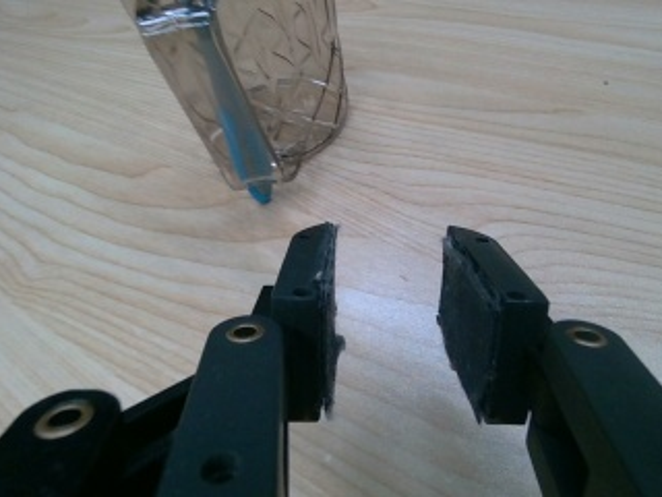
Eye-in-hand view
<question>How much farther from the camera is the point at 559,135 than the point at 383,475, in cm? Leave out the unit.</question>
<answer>5.9</answer>
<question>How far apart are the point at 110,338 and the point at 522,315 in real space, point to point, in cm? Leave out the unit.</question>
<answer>14.6</answer>
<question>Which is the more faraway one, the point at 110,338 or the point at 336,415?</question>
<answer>point at 110,338</answer>
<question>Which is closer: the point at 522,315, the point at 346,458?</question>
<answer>point at 522,315</answer>
